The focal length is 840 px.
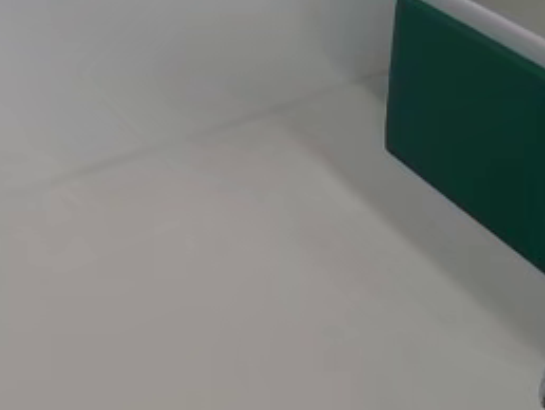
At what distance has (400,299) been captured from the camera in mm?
243

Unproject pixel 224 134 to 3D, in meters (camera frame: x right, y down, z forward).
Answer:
(-0.018, -0.026, 0.314)

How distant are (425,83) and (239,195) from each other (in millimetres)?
69

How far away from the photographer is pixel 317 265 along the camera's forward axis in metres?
0.256

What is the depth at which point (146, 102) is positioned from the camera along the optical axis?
33.4 cm

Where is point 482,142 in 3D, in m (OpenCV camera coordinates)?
(0.060, -0.017, 0.253)

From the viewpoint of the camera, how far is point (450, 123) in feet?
0.861

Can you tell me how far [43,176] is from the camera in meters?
0.298

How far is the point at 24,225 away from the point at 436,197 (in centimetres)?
13.7

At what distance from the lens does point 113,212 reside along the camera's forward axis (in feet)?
0.919

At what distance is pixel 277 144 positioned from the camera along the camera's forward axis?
30.7 cm

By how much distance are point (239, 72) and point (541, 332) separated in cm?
17.0

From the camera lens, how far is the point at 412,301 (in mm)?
242

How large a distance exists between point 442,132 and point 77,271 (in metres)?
0.122

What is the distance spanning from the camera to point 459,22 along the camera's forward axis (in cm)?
24.9

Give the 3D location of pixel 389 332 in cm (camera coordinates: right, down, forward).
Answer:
(3.2, 3.6, 23.2)
